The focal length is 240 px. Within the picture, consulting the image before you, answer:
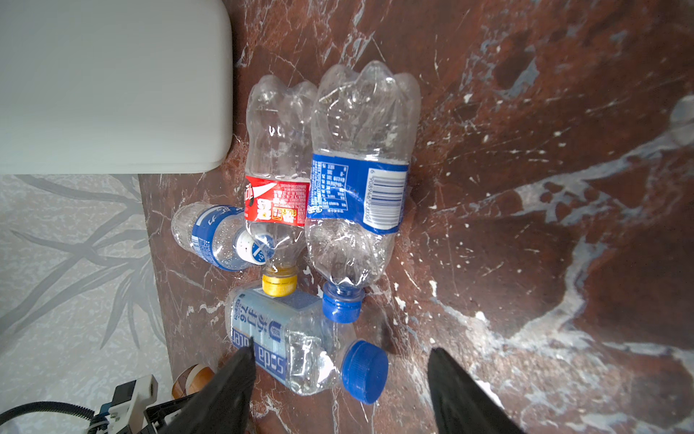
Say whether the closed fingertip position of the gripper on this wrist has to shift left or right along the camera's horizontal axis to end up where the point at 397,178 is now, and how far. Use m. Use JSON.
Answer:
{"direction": "right", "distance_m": 0.034}

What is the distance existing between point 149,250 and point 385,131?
0.80m

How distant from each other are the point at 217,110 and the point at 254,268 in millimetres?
179

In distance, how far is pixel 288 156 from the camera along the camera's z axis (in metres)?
0.17

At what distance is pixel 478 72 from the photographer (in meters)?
0.14

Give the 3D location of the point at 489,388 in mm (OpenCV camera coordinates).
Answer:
(90, 94, 144)

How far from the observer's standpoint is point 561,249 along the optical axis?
0.12 m

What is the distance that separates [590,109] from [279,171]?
6.64 inches

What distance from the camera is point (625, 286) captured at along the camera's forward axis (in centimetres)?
10.7

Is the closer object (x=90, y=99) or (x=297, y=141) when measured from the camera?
(x=297, y=141)

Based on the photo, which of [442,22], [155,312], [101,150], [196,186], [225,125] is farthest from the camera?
[155,312]

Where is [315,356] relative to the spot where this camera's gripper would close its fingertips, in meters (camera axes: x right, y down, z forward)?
(-0.015, 0.041, 0.079)

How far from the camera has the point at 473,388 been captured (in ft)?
0.23

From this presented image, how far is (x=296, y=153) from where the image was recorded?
0.18 meters

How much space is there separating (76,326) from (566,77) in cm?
88.4

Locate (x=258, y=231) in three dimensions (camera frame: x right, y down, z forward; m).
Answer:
(-0.061, 0.009, 0.188)

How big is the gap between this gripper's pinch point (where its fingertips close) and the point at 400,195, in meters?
0.09

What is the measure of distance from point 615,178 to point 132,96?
1.108 ft

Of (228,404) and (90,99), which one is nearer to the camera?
(228,404)

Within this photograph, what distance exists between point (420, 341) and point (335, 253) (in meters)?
0.08

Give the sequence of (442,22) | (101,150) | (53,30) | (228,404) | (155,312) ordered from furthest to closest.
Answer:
(155,312)
(101,150)
(53,30)
(442,22)
(228,404)

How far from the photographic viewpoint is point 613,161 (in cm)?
10.6

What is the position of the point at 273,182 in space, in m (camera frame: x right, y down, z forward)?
(-0.047, -0.024, 0.175)

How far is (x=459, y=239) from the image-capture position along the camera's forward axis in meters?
0.15

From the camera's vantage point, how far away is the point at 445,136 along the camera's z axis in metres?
0.15

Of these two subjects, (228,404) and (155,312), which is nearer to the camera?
(228,404)

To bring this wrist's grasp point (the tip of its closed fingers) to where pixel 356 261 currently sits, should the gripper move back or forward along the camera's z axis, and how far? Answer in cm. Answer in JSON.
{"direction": "forward", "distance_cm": 7.0}
